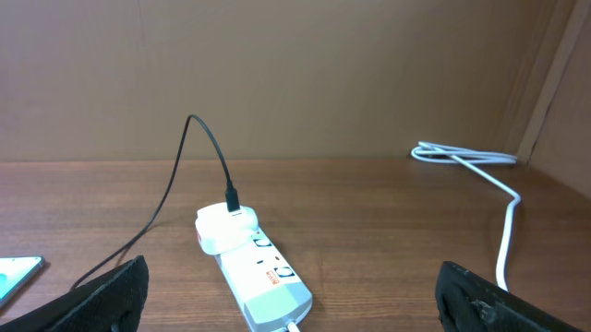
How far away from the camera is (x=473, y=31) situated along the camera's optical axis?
0.567m

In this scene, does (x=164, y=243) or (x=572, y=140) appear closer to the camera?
(x=164, y=243)

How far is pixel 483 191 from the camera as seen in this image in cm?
52.9

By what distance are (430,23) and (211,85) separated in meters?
0.432

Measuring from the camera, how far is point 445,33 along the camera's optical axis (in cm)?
56.6

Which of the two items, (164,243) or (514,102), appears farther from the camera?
(514,102)

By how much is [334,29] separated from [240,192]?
34.4 cm

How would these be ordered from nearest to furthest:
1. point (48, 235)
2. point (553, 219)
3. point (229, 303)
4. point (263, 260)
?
point (229, 303), point (263, 260), point (48, 235), point (553, 219)

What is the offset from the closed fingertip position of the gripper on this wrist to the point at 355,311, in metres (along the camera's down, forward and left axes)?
(0.114, 0.207, -0.063)

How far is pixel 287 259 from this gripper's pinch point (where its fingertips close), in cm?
28.5

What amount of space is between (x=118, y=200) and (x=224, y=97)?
0.266 m

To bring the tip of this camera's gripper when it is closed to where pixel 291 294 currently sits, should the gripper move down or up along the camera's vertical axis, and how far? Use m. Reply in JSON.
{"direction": "down", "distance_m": 0.091}

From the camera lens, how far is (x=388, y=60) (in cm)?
58.0

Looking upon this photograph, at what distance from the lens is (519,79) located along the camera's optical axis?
61.1cm

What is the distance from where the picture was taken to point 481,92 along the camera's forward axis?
2.028 feet

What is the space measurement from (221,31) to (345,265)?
45.0 cm

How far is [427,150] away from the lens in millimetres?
641

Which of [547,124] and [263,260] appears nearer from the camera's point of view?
[263,260]

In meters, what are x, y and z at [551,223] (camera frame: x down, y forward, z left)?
(0.088, 0.444, -0.388)

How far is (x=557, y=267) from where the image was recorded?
0.361 metres

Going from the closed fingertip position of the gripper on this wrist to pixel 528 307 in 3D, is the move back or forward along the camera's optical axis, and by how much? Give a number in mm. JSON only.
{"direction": "back", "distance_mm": 30}

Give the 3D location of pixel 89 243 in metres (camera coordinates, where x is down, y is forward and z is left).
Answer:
(0.103, 0.391, 0.268)

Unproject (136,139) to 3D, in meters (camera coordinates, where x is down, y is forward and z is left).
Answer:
(-0.052, 0.619, 0.324)

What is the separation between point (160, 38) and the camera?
54.0 centimetres

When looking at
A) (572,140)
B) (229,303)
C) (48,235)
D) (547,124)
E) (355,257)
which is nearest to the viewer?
(229,303)

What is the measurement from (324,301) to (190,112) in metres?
0.449

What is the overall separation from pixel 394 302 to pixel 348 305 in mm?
50
